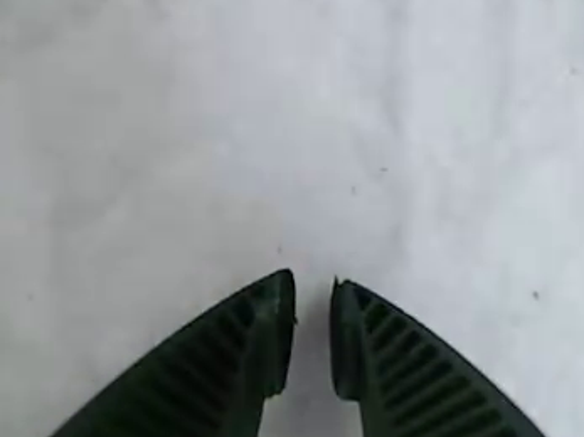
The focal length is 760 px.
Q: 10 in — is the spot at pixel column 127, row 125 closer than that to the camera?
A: Yes.
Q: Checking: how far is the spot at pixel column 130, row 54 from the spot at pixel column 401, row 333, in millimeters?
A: Around 88 mm.
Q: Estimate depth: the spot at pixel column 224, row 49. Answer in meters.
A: Around 0.164 m.
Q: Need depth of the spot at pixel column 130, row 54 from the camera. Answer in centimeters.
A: Around 16.6 cm.
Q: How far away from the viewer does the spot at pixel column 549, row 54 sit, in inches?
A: Around 6.1 in.
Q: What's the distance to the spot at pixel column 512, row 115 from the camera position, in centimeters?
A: Around 15.6 cm.
